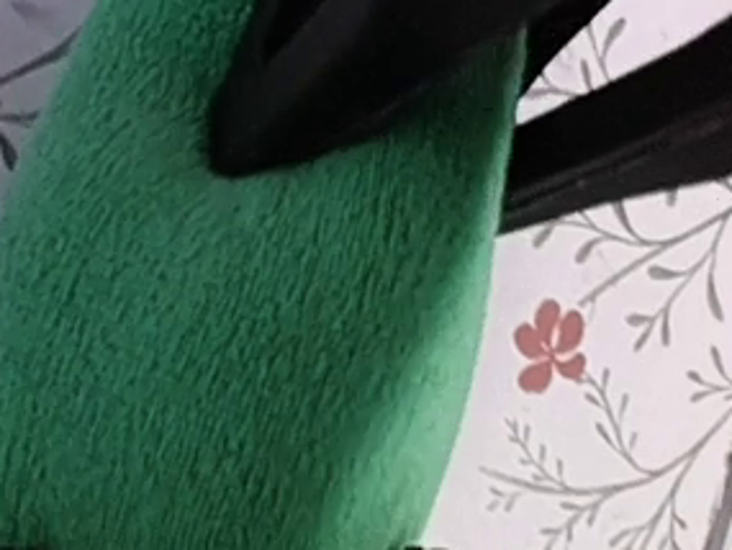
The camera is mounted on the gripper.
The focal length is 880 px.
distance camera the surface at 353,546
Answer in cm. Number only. 9.7
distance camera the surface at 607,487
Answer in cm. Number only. 17.5
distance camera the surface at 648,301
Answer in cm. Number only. 18.5
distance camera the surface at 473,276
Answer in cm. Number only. 10.1
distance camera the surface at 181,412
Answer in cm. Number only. 9.4
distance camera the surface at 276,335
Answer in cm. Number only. 9.5
